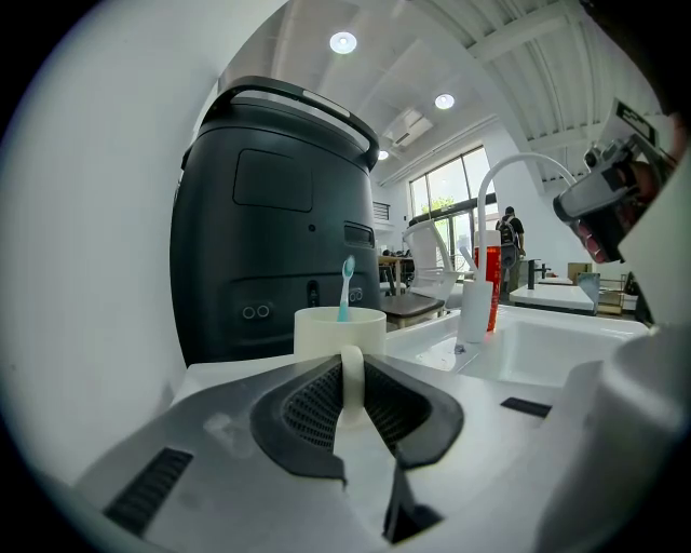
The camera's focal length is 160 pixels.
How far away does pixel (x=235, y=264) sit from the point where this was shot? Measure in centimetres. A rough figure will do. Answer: That's 24 centimetres.
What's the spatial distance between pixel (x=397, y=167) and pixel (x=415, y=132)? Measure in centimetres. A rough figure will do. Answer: 155 centimetres or so.
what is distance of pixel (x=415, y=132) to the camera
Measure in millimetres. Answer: That's 4169 millimetres.
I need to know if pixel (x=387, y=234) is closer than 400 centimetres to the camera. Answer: no
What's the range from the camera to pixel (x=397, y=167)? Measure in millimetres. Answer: The depth is 5588 millimetres.
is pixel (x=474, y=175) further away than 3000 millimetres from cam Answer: yes
